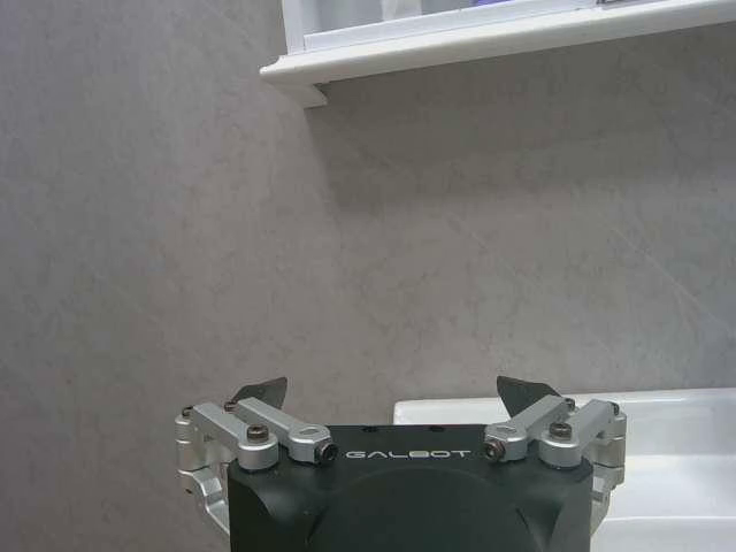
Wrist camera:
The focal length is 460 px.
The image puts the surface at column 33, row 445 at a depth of 0.629 m.
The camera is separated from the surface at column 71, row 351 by 0.593 m.
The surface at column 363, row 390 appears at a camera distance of 0.546 m.
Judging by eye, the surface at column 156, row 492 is 0.620 m from the camera.
